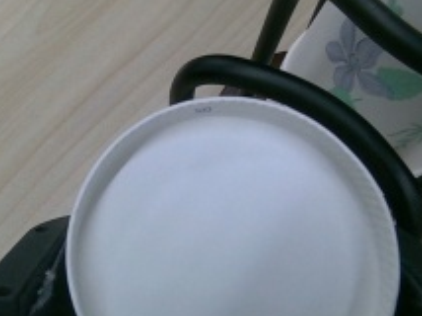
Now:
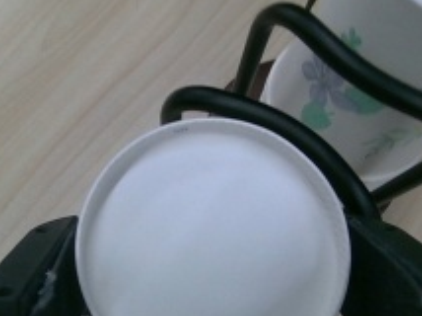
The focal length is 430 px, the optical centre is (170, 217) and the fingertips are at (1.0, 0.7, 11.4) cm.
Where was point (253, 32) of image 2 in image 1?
[276, 2]
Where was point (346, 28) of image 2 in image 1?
out of view
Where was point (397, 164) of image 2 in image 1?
out of view
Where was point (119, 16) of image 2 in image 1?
[121, 1]
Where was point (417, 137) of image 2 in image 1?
out of view
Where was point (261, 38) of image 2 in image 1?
[285, 9]
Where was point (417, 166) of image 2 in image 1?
out of view
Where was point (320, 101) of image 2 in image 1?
[345, 86]
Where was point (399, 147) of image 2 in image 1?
out of view
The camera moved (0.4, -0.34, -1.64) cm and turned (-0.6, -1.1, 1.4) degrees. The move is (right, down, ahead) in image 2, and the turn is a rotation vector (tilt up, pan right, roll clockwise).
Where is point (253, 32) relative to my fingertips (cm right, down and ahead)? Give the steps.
Same point in image 1: (276, 2)
Lens distortion: small
With the camera's turn undone = (276, 2) rotated by (0.6, 1.1, -1.4) degrees = (280, -7)
Parallax in y = -7 - 32 = -39 px
Pixels from centre = -7 - 217 = -224 px
Depth = (focal length * move down - pixels from centre * move ahead) / parallax = (430 * (-0.34) - (-224) * (-1.64)) / (-39) = (-146.2 - 367.36) / (-39) = -513.56 / (-39) = 13.2 cm
Right of the camera = (x - centre x) * depth / focal length = (253 - 170) * 13.2 / 430 = 2.5 cm
Down from the camera = (y - centre y) * depth / focal length = (32 - 217) * 13.2 / 430 = -5.7 cm
Offset = (right, down, depth) - fingertips = (2.5, -5.7, 13.2) - (1.0, 0.7, 11.4) = (1.5, -6.4, 1.8) cm
Between the fingers? no
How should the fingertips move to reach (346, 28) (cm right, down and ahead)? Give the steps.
Same point in image 1: out of view, so can't triangulate
Depth ~ 12.0 cm
Right of the camera = (x - centre x) * depth / focal length = (346 - 170) * 12.0 / 430 = 4.9 cm
Down from the camera = (y - centre y) * depth / focal length = (28 - 217) * 12.0 / 430 = -5.3 cm
Offset = (right, down, depth) - fingertips = (4.9, -5.3, 12.0) - (1.0, 0.7, 11.4) = (3.9, -6.0, 0.6) cm
Between the fingers? no
